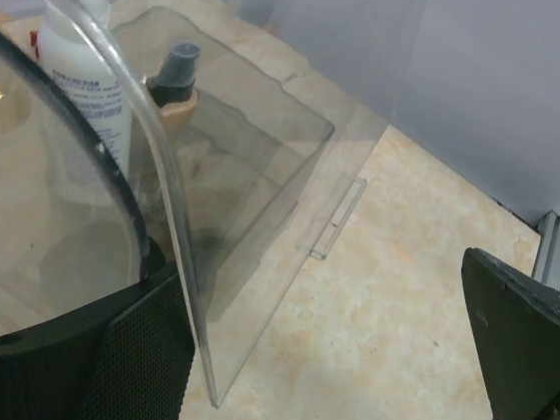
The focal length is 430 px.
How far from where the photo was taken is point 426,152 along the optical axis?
652 mm

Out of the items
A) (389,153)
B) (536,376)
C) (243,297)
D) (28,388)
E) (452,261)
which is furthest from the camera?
(389,153)

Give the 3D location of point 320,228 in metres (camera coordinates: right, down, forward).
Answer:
(0.049, 0.022, 0.500)

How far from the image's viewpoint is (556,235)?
613 mm

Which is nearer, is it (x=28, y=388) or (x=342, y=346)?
(x=28, y=388)

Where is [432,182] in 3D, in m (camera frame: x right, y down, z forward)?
(0.223, -0.041, 0.607)

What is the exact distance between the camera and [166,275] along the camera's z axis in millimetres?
120

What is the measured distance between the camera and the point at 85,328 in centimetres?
8.6

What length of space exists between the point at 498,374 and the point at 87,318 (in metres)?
0.101

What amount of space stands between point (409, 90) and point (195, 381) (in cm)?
53.5

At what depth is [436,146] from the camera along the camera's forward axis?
2.307ft

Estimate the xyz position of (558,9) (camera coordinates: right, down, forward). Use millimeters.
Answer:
(352, -255, 498)

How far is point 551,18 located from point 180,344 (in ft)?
1.996

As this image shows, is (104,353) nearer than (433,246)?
Yes

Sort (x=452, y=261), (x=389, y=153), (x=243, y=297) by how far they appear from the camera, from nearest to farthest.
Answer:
(x=243, y=297) → (x=452, y=261) → (x=389, y=153)

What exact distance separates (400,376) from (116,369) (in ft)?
1.274

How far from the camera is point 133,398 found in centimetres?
9.7

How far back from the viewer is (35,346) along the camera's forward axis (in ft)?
0.240

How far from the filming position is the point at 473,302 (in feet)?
0.425

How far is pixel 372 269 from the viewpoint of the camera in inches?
19.19

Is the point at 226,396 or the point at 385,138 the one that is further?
the point at 385,138

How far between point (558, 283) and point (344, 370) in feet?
1.172

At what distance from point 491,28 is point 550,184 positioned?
0.259 metres
